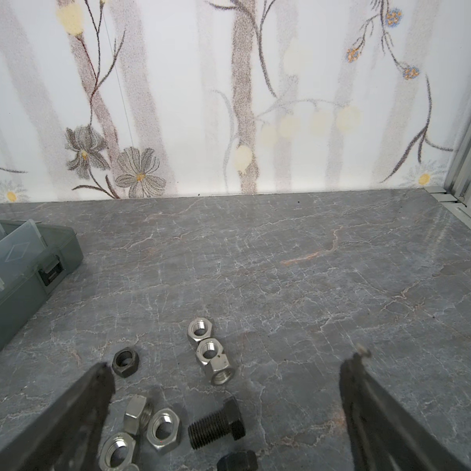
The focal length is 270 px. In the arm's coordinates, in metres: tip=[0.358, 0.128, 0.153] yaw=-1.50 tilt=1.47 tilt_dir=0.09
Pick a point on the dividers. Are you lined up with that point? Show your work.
Dividers: pixel (17, 250)
Spot straight below the gripper: below the picture
Error right in the picture: about -0.269 m
Error up in the picture: about 0.215 m
Picture right, in the arm's axes = (cos(yaw), sin(yaw)) = (cos(-1.50), sin(-1.50)) = (0.071, -0.997)
Picture up, in the arm's axes = (-sin(yaw), cos(yaw)) = (0.997, 0.071)
Move = error right * picture right + error up * picture up = -0.269 * (0.071, -0.997) + 0.215 * (0.997, 0.071) = (0.195, 0.283) m
New position = tip + move = (0.358, 0.128) + (0.195, 0.283) = (0.553, 0.411) m
Distance to move = sqrt(0.195^2 + 0.283^2) = 0.344 m
Lined up (within 0.02 m)? 0.344 >= 0.02, so no
